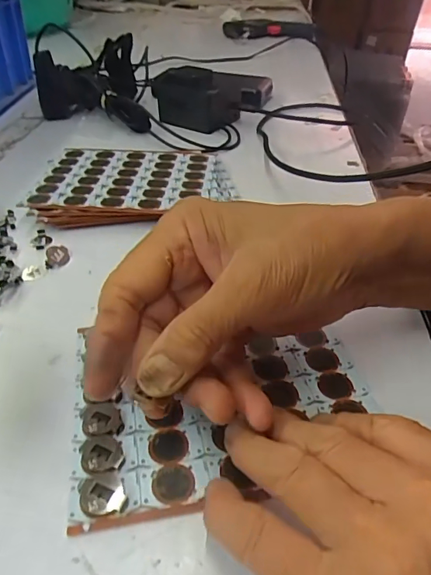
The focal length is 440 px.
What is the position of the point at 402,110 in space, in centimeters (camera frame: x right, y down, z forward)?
(83.0, -78.6, 197.2)

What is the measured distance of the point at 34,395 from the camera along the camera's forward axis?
0.757 ft

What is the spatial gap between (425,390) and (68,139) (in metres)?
0.442

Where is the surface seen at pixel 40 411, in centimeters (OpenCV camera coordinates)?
(-8.8, 6.2, 22.3)

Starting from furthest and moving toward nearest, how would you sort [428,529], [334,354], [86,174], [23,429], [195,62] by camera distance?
[195,62] → [86,174] → [334,354] → [23,429] → [428,529]

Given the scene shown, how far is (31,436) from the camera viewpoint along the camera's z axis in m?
0.211

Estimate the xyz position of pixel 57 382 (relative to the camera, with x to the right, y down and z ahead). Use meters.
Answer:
(-0.084, 0.051, 0.237)

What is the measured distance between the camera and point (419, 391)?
23.5 centimetres

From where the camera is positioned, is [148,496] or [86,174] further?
[86,174]

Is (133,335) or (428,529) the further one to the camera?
(133,335)

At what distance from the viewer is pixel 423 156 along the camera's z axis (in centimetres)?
214.5

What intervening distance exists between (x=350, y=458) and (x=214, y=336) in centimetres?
6.7

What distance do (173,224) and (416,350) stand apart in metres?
0.160

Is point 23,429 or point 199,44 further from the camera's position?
point 199,44

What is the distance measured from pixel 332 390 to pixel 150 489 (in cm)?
10.4

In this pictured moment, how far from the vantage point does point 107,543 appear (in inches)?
6.96

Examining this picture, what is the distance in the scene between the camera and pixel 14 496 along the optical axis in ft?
0.623

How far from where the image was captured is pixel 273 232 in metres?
0.187

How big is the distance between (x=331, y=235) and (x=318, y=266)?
1.5 centimetres

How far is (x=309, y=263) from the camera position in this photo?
0.594 feet

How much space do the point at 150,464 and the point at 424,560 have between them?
0.393 feet

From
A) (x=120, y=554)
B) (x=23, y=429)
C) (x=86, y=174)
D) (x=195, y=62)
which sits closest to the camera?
(x=120, y=554)

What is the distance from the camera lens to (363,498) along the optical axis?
13.9cm
